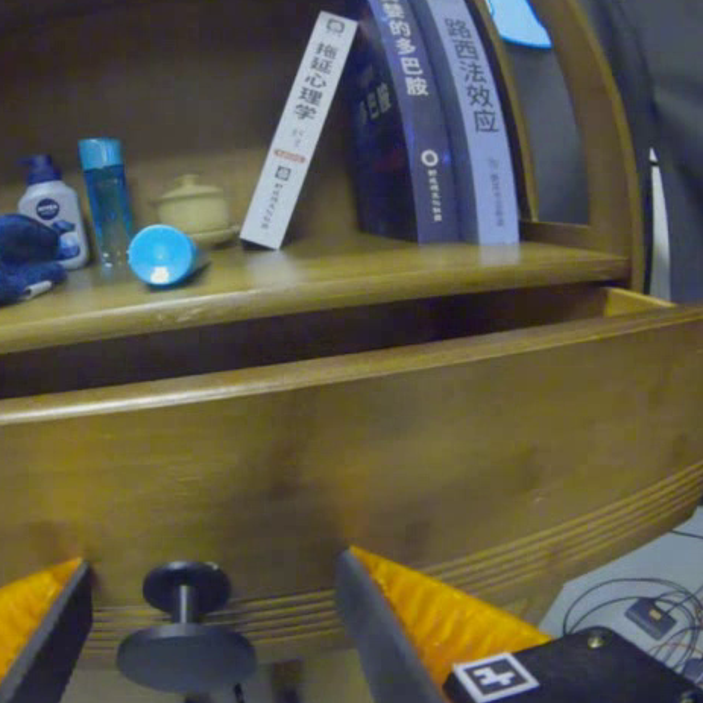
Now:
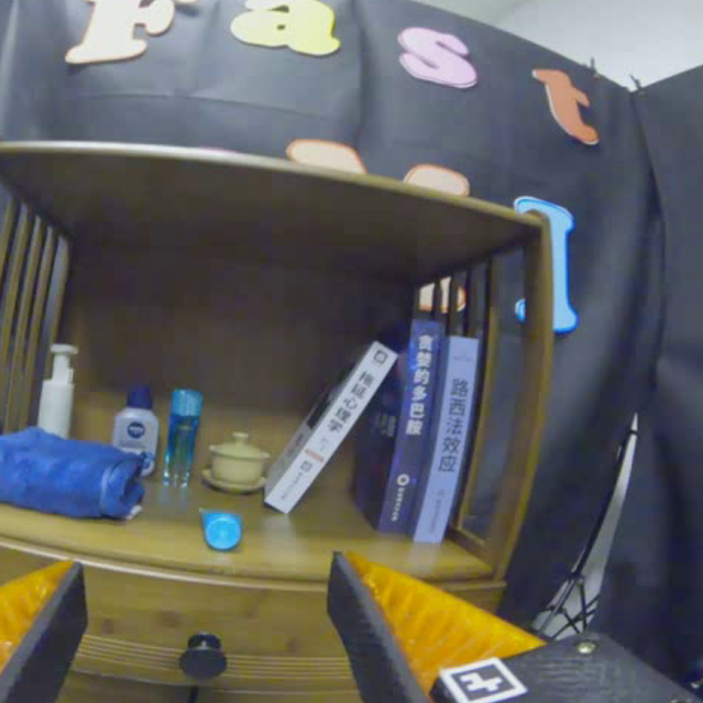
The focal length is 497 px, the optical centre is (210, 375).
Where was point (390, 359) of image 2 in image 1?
[350, 26]
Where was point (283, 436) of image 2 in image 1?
[249, 171]
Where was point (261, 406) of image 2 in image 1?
[209, 146]
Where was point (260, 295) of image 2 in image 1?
[163, 32]
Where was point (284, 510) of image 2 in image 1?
[272, 245]
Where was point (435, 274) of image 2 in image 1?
out of view
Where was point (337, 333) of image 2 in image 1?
[274, 43]
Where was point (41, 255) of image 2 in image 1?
out of view
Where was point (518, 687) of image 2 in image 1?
on the gripper
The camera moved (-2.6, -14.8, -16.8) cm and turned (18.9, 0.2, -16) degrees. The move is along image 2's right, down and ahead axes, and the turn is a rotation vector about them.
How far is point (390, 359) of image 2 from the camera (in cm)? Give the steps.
Match in image 1: (350, 26)
Lens distortion: too large to triangulate
Depth: about 54.5 cm
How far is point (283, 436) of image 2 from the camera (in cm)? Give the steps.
Match in image 1: (249, 171)
Lens distortion: too large to triangulate
Depth: about 71.9 cm
